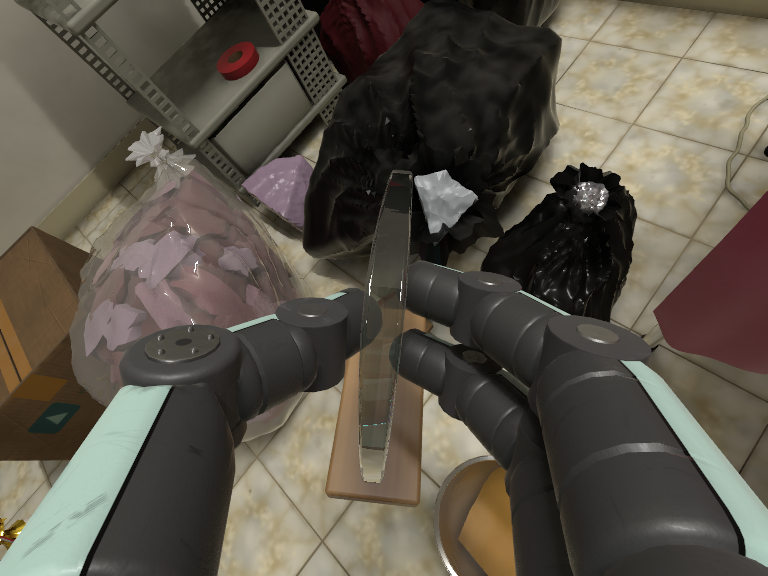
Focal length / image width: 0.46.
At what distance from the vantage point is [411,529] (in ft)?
1.97

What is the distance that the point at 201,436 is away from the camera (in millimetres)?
71

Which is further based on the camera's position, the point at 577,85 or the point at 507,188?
the point at 577,85

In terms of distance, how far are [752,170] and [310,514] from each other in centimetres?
99.4

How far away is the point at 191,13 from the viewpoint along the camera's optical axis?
1.20 meters

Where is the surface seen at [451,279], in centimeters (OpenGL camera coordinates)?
(2.4, 0.3, -13.0)

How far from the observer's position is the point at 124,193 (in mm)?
1244

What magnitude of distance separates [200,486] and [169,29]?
5.079ft

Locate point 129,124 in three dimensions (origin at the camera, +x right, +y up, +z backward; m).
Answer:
(-0.841, 0.540, -1.228)

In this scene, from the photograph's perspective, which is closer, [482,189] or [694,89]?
[482,189]

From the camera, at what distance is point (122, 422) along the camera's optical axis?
6.8cm

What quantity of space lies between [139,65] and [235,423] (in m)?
1.49

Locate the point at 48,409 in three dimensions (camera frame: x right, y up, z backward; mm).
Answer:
(-615, -223, -681)

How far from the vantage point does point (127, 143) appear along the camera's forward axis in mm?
1243

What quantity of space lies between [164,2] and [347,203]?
109.2cm

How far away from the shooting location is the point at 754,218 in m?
0.27

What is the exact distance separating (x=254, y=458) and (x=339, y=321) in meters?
0.73

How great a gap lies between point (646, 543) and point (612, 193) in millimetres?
598

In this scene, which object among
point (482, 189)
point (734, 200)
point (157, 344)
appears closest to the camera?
point (157, 344)

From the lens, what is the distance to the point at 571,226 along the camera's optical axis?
1.774ft

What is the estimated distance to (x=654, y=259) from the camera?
65.1 centimetres

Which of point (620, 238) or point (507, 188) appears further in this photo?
point (507, 188)

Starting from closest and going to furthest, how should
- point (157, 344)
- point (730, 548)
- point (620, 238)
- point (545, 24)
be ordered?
point (730, 548)
point (157, 344)
point (620, 238)
point (545, 24)
